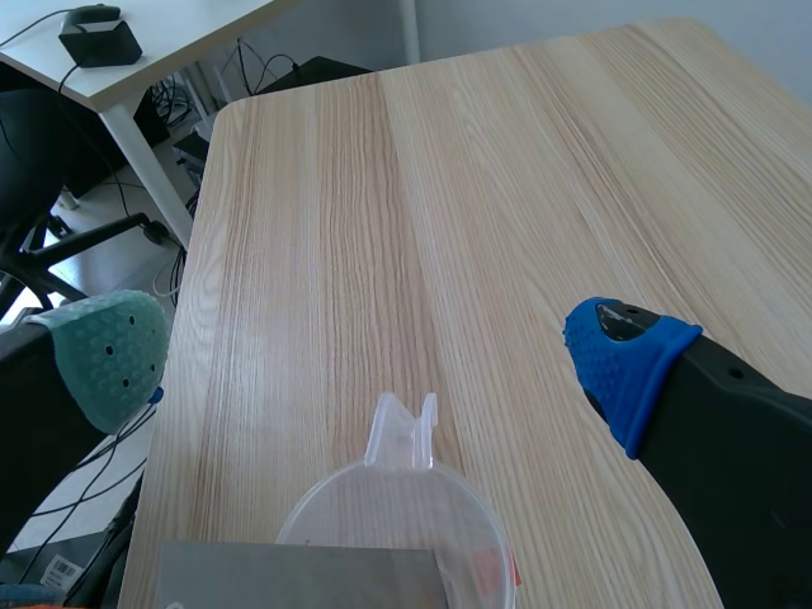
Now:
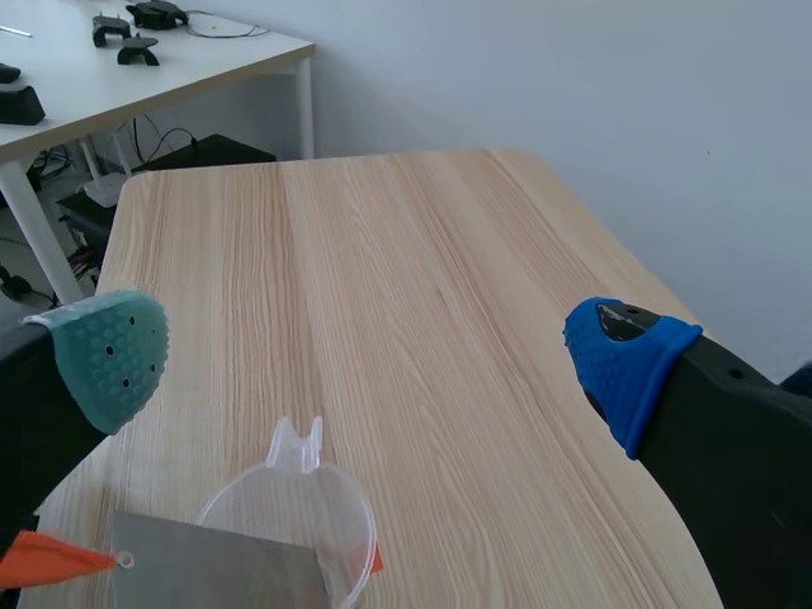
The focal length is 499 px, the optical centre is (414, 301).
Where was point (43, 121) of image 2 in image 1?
[141, 58]
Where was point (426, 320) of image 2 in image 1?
[565, 250]
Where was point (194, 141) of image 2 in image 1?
[296, 66]
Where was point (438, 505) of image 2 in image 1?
[591, 500]
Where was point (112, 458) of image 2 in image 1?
[209, 422]
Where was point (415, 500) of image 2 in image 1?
[560, 491]
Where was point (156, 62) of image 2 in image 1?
out of view
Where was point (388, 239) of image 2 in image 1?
[511, 150]
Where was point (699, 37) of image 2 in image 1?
out of view
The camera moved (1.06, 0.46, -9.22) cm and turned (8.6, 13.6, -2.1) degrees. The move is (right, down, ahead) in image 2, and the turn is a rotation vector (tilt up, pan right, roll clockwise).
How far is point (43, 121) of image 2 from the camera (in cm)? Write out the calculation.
Same point in image 1: (141, 58)
Lens distortion: small
Corrected for the turn = (141, 58) rotated by (-8.6, -13.6, 2.1) degrees = (-3, 99)
Disparity in x = -3 − 43 = -46 px
Pixels from centre = -3 − 414 = -417 px
Depth = (focal length × move right − pixels from centre × move ahead) ÷ disparity = (499 × 1.06 − (-417) × (-9.22)) ÷ (-46) = (528.94 − 3844.74) ÷ (-46) = -3315.8 ÷ (-46) = 72.1 cm
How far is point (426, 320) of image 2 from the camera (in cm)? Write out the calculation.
Same point in image 1: (565, 250)
Lens distortion: small
Corrected for the turn = (565, 250) rotated by (-8.6, -13.6, 2.1) degrees = (442, 329)
Disparity in x = 442 − 426 = 16 px
Pixels from centre = 442 − 414 = 28 px
Depth = (focal length × move right − pixels from centre × move ahead) ÷ disparity = (499 × 1.06 − 28 × (-9.22)) ÷ 16 = (528.94 − (-258.16)) ÷ 16 = 787.1 ÷ 16 = 49.2 cm
